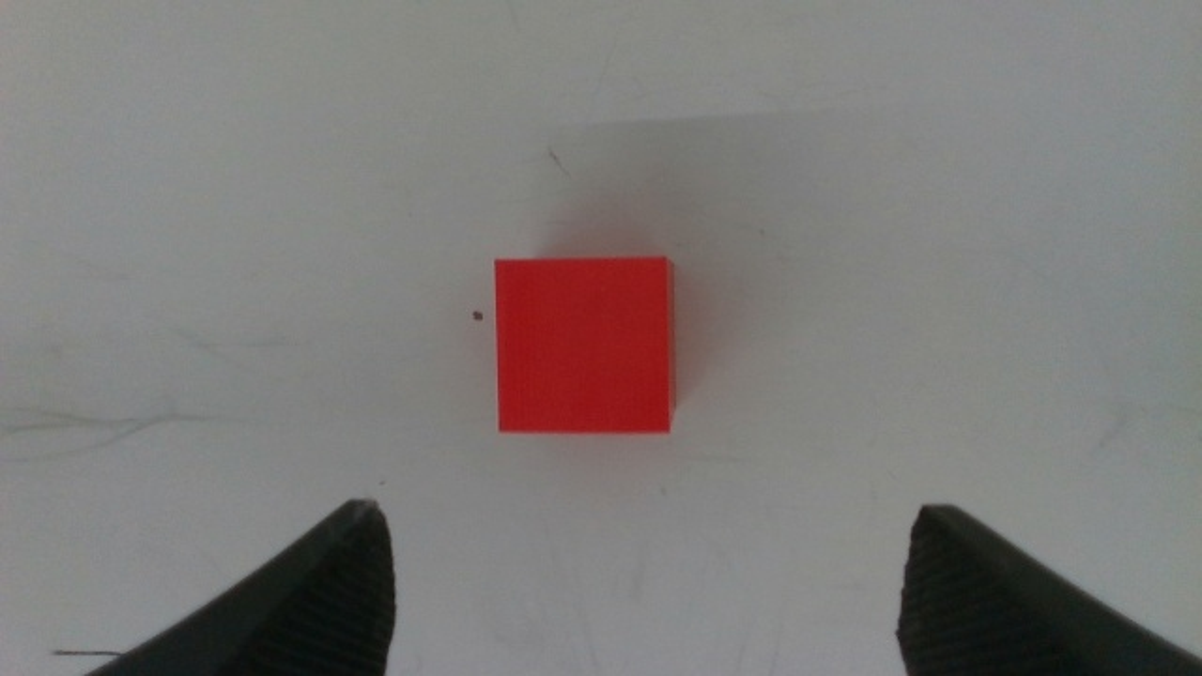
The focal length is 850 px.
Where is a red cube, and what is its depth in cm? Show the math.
Pixel: (585, 348)
Edge pixels: (496, 344), (673, 344)
Span in the image = 673 - 496 = 177 px
Real span ~ 5.1 cm
Depth = focal length * real span / span in the image = 850 * 5.1 / 177 = 24.5 cm
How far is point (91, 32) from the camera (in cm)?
30.3
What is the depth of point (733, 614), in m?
0.295
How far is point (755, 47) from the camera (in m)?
0.281
